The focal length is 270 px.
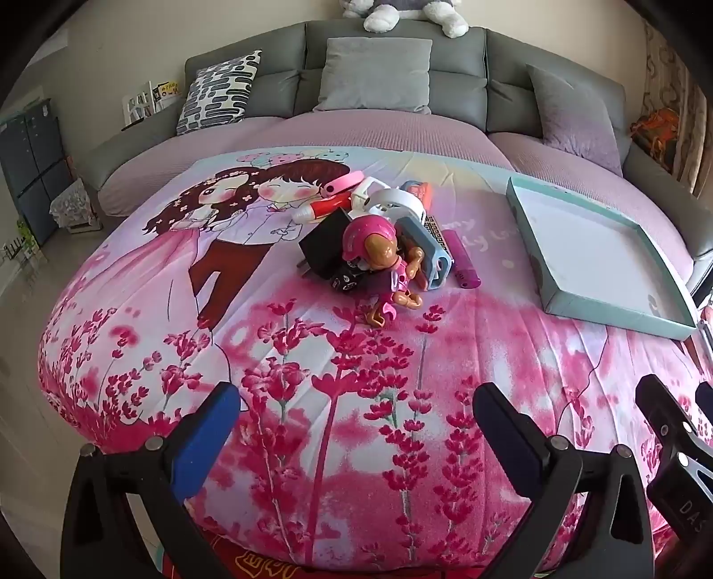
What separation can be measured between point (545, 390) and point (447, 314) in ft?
0.324

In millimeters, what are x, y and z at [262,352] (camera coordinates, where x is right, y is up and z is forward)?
(-66, -33, 186)

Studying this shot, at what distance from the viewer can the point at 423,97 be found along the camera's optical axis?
71.8 centimetres

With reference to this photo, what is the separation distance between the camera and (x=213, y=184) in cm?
37.7

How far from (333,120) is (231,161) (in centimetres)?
36.6

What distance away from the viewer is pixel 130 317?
0.205m

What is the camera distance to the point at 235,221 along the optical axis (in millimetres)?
310

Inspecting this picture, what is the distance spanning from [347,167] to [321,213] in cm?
14.6

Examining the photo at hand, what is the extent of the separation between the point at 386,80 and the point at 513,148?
0.474m

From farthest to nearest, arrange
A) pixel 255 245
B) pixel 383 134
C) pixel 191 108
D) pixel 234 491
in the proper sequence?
pixel 191 108 → pixel 383 134 → pixel 255 245 → pixel 234 491

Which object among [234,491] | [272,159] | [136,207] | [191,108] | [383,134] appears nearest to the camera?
[234,491]

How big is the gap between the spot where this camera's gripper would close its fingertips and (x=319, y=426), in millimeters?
46

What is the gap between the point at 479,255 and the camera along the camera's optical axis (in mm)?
258

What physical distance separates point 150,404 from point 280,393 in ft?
0.347

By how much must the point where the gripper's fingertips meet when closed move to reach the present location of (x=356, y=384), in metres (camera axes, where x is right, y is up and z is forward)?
(0.001, -0.014, 0.038)

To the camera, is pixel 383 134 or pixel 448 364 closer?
pixel 448 364

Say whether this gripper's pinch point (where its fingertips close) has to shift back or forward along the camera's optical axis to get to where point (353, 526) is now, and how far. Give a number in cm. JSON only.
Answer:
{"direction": "back", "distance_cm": 1.9}

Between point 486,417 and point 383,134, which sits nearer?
point 486,417

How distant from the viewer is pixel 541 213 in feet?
1.013

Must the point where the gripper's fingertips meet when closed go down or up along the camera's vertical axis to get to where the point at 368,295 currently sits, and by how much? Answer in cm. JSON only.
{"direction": "up", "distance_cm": 4.4}

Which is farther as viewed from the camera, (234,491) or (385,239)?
(385,239)

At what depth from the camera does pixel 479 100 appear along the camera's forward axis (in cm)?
75.6

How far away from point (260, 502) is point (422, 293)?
0.640 feet

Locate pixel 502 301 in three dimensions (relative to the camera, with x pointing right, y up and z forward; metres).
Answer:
(0.128, 0.005, 0.215)

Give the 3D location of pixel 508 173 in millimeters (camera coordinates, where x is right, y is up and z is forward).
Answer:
(284, 247, 408)

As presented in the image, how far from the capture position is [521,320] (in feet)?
0.656

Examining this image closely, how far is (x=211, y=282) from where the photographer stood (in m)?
0.238
